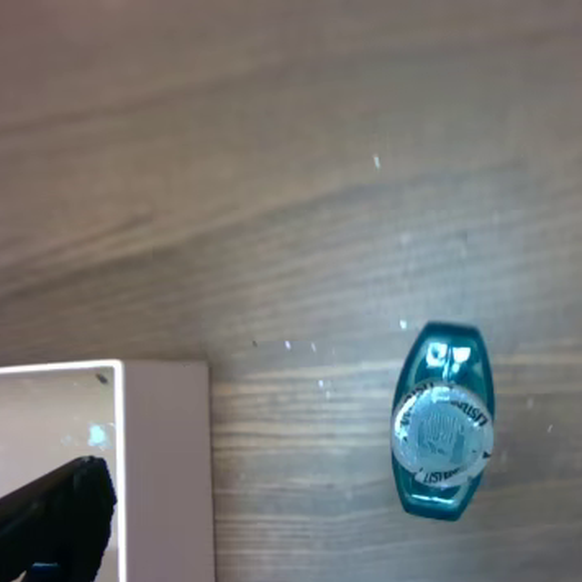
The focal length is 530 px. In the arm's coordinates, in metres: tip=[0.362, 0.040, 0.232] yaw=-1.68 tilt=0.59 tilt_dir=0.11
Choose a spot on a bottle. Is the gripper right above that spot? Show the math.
Bottle: at (445, 391)
Going straight down, the gripper lands at: (388, 440)
Gap right in the picture ≈ 0.017 m
Gap up in the picture ≈ 0.015 m
Picture right, in the arm's axes = (cos(yaw), sin(yaw)) = (cos(-1.68), sin(-1.68)) = (-0.109, -0.994)
Picture up, in the arm's axes = (-sin(yaw), cos(yaw)) = (0.994, -0.109)
Move = gap right · picture right + gap up · picture up = 0.017 · (-0.109, -0.994) + 0.015 · (0.994, -0.109) = (0.013, -0.019) m
New position = tip + move = (0.362, 0.040) + (0.013, -0.019) = (0.375, 0.021) m
Distance to move = √(0.013² + (-0.019)²) = 0.023 m
Lined up (within 0.02 m)? 0.023 ≥ 0.02, so no
